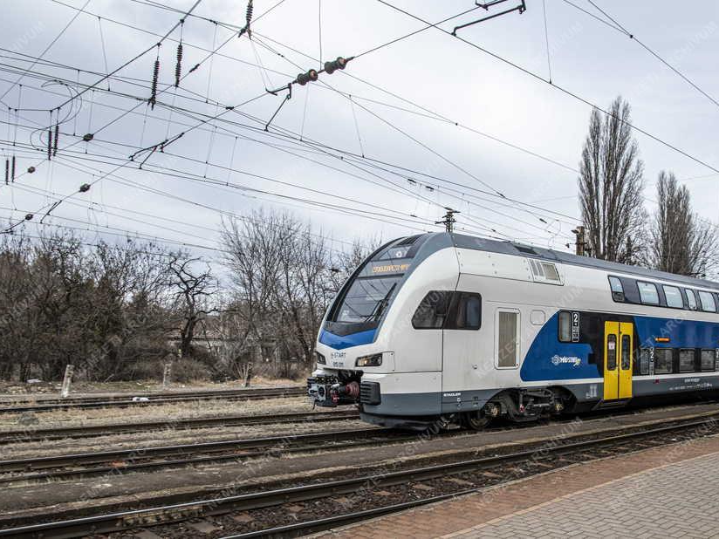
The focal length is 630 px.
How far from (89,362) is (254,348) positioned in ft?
28.8

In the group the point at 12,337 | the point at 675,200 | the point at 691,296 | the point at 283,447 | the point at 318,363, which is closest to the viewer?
the point at 283,447

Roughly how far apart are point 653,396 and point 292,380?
1854cm

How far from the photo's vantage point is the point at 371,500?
291 inches

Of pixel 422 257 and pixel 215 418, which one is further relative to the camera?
pixel 215 418

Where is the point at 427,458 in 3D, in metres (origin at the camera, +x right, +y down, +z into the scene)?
(1.00, 2.74, 9.11)

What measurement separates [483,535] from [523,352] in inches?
291

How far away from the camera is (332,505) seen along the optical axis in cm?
715

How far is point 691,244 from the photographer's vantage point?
4605 cm

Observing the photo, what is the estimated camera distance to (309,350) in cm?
3432

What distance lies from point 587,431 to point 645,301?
228 inches

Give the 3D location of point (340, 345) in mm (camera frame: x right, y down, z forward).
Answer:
(-341, 1398, 11510)

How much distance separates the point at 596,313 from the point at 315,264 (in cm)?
2250

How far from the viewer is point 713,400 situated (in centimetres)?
2122

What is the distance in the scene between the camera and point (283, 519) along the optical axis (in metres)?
6.57

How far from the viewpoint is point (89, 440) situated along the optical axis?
11.3 metres

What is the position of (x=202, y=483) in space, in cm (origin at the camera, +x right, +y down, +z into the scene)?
(-181, 248, 731)

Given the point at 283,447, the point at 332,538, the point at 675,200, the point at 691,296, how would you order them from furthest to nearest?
the point at 675,200
the point at 691,296
the point at 283,447
the point at 332,538

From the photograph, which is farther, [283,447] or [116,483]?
[283,447]

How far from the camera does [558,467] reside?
9.30 metres

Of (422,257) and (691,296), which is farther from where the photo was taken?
(691,296)

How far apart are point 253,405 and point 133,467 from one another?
1001 cm

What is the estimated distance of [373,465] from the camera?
8505mm
